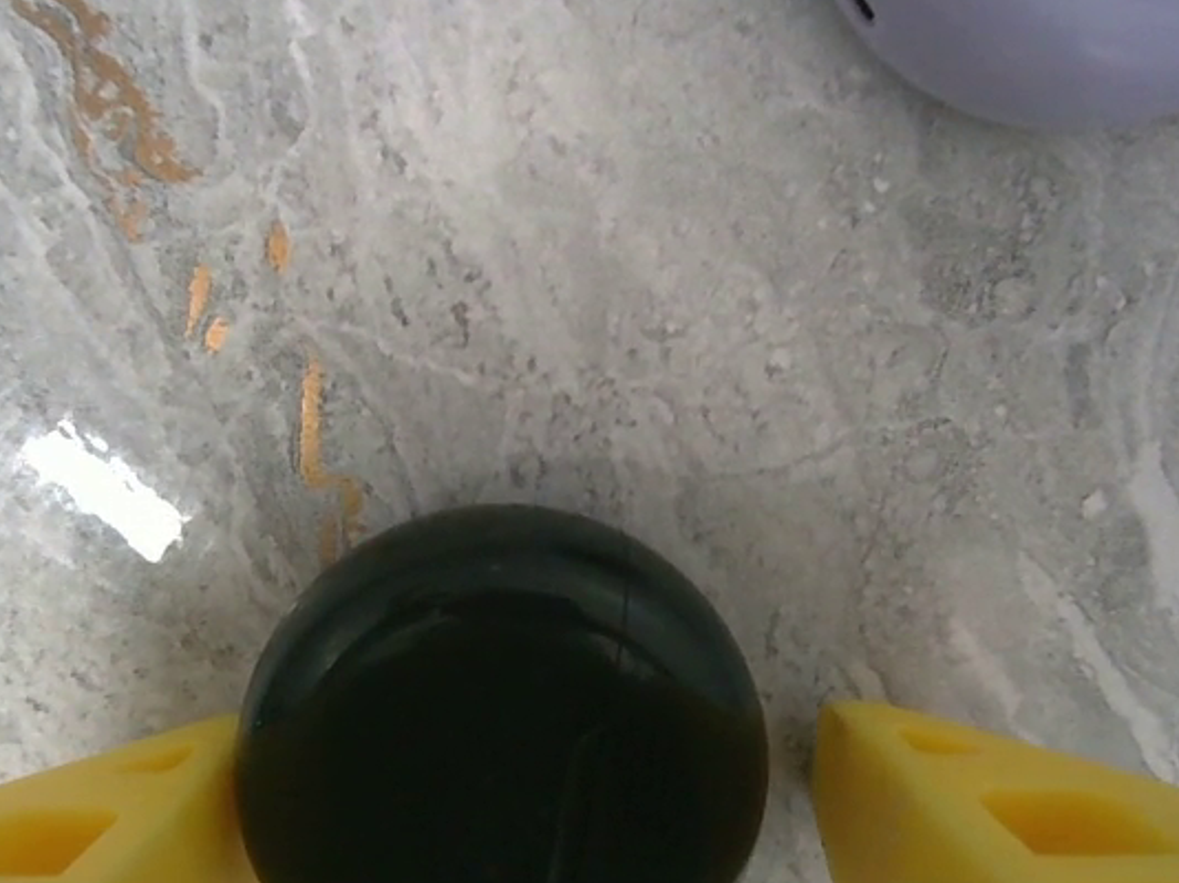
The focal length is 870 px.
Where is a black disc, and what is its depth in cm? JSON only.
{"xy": [502, 731], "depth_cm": 7.2}
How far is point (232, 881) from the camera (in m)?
0.08
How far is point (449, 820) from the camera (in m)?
0.07
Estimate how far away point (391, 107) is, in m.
0.08
